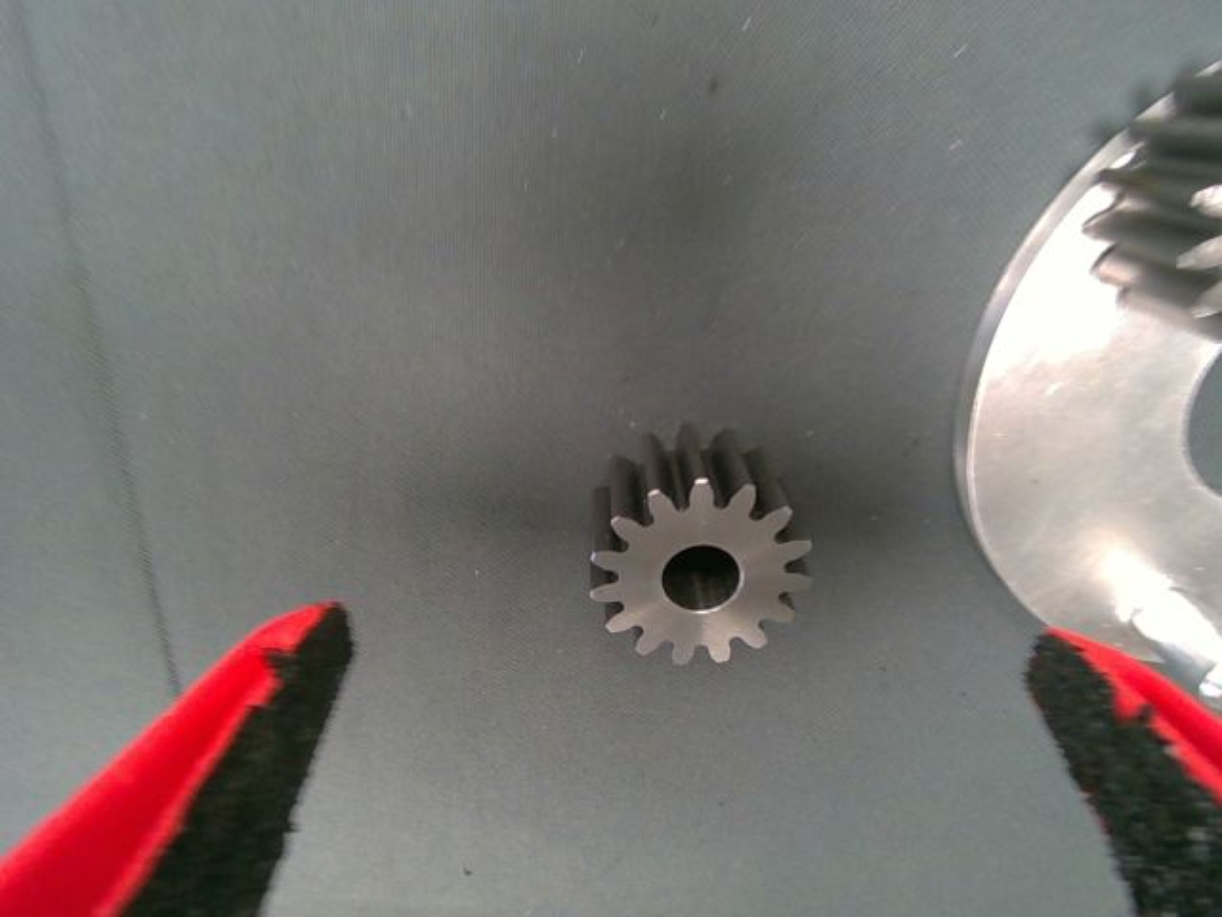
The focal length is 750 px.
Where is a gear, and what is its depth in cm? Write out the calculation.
Location: (694, 562)
Edges: (594, 545), (810, 545)
Size in pixels = 810 - 594 = 216 px
Real size: about 4.0 cm
Distance = focal length * real size / size in pixels = 750 * 4.0 / 216 = 13.9 cm
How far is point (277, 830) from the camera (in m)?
0.076
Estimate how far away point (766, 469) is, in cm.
15.3
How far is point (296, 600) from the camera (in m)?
0.167
